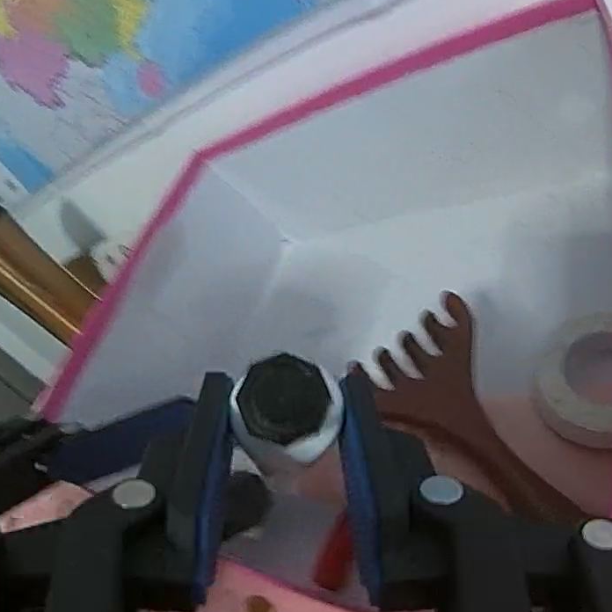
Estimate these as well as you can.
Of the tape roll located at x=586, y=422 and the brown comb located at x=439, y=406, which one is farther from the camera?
The brown comb
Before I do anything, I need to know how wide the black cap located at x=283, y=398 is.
About 0.020 meters
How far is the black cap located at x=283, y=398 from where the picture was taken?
About 0.117 meters
